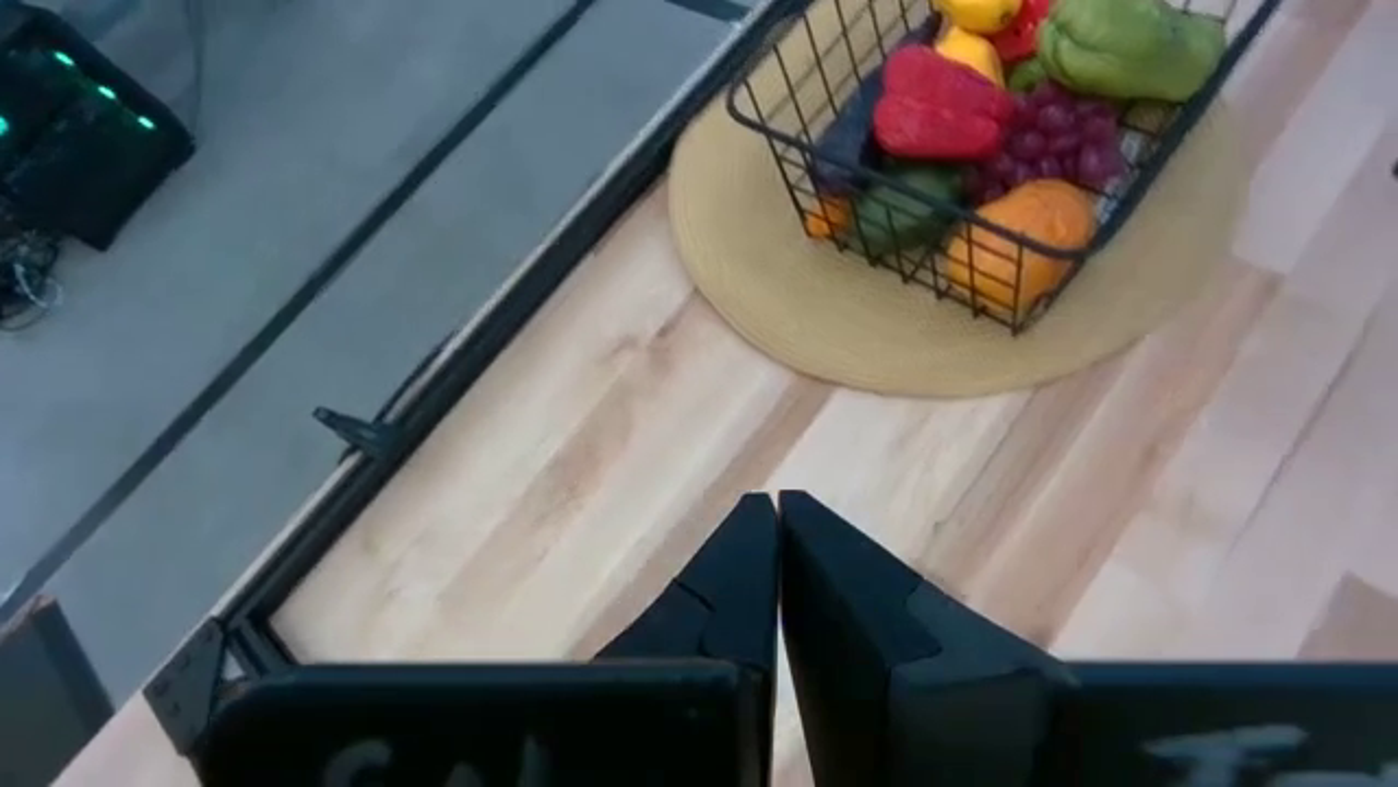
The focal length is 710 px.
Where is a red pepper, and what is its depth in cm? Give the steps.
Location: (944, 110)
Edges: (882, 95), (1006, 124)
Size in the image = √((1006 − 882)² + (124 − 95)²) = 127 px
True size ≈ 7.3 cm
Depth = focal length × true size / size in the image = 710 × 7.3 / 127 = 40.8 cm
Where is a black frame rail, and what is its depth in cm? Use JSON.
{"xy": [234, 652], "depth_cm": 45.6}
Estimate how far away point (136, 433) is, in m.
1.824
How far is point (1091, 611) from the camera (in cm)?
36.3
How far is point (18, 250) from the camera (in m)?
2.152
